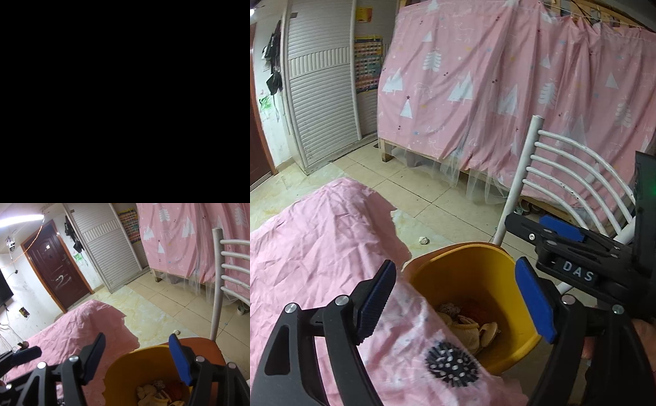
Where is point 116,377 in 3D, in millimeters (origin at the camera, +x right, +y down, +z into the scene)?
(-27, 197, 277)

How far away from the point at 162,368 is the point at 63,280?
2.623m

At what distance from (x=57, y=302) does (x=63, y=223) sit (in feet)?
5.734

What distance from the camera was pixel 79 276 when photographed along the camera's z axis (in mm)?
2437

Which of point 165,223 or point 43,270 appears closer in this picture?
point 165,223

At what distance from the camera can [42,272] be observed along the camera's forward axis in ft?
6.784

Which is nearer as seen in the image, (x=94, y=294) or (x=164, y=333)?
(x=164, y=333)

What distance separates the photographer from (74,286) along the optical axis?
2.485 metres

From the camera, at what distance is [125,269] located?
83.00 inches

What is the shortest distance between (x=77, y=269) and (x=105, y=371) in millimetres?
2468

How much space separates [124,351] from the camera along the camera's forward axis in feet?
1.183

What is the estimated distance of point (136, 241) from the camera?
78.75 inches

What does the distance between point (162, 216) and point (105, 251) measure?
1.151 metres

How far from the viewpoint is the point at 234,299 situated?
0.642 m

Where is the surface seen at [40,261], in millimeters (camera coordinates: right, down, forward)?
(-1881, -927, 1968)

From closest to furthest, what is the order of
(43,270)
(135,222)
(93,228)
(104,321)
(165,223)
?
1. (104,321)
2. (165,223)
3. (93,228)
4. (135,222)
5. (43,270)

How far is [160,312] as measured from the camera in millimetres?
1248

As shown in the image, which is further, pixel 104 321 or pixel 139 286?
pixel 139 286

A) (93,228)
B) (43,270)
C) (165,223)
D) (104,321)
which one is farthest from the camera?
(43,270)

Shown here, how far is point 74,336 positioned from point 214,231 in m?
0.435

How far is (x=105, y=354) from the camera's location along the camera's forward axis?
28.5 centimetres

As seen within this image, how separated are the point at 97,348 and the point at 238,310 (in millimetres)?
1232

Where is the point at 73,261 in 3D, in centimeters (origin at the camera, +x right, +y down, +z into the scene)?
(-111.3, -90.7, 222.9)
